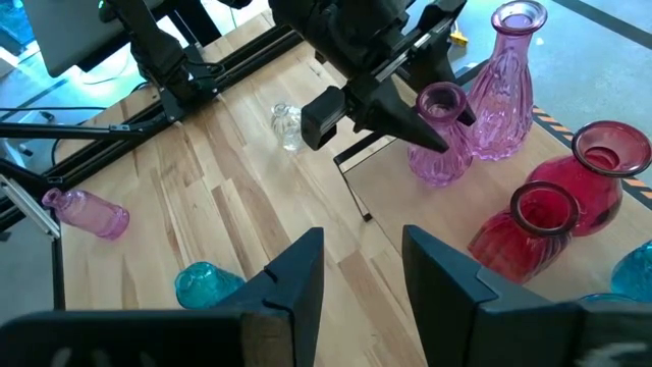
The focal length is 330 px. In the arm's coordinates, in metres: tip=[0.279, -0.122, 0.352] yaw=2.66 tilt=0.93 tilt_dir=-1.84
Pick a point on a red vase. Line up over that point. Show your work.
Red vase: at (612, 149)
Spot straight below the gripper: (421, 341)
Offset right in the picture ≈ 0.150 m
Offset up in the picture ≈ 0.091 m
Picture right, in the arm's axes = (cos(yaw), sin(yaw)) = (cos(2.66), sin(2.66)) = (-0.886, 0.463)
Picture up, in the arm's axes = (-sin(yaw), cos(yaw)) = (-0.463, -0.886)
Move = offset right * picture right + offset up * picture up = 0.150 * (-0.886, 0.463) + 0.091 * (-0.463, -0.886) = (-0.175, -0.011) m
Target = tip + move = (0.279, -0.122) + (-0.175, -0.011) = (0.104, -0.133) m
Distance to move = sqrt((-0.175)^2 + (-0.011)^2) = 0.175 m
Lined up already (within 0.02 m)? 0.175 >= 0.02, so no
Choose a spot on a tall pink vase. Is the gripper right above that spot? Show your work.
Tall pink vase: at (501, 102)
Spot straight below the gripper: (421, 341)
Offset right in the picture ≈ 0.101 m
Offset up in the picture ≈ 0.165 m
Picture right, in the arm's axes = (cos(yaw), sin(yaw)) = (cos(2.66), sin(2.66)) = (-0.886, 0.463)
Picture up, in the arm's axes = (-sin(yaw), cos(yaw)) = (-0.463, -0.886)
Move = offset right * picture right + offset up * picture up = 0.101 * (-0.886, 0.463) + 0.165 * (-0.463, -0.886) = (-0.166, -0.099) m
Target = tip + move = (0.279, -0.122) + (-0.166, -0.099) = (0.113, -0.221) m
Distance to move = sqrt((-0.166)^2 + (-0.099)^2) = 0.193 m
Lined up (within 0.02 m)? 0.193 >= 0.02, so no
